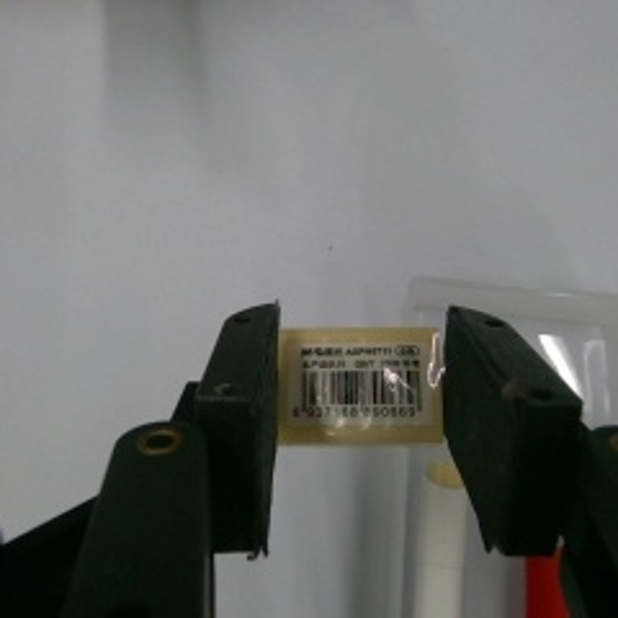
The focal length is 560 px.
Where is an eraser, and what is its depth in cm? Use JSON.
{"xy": [359, 387], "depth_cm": 8.8}
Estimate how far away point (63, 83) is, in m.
0.223
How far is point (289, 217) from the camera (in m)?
0.202
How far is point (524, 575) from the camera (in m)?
0.159
